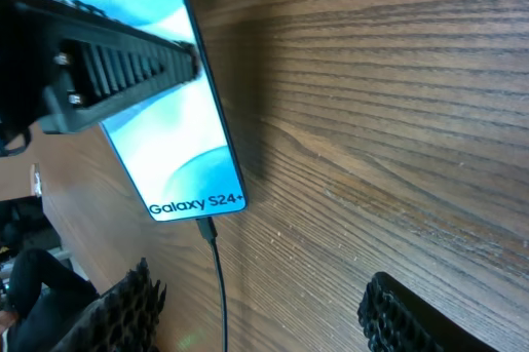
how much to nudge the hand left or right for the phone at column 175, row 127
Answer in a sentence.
Relative to the jaws, the side-to-side position of the phone at column 175, row 127 is 5.7 cm left.

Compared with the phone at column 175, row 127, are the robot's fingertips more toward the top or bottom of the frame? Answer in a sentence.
The robot's fingertips are closer to the bottom edge than the phone at column 175, row 127.

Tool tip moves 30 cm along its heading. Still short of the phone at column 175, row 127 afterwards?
No

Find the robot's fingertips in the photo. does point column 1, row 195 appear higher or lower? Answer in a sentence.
Point column 1, row 195 is higher in the photo.

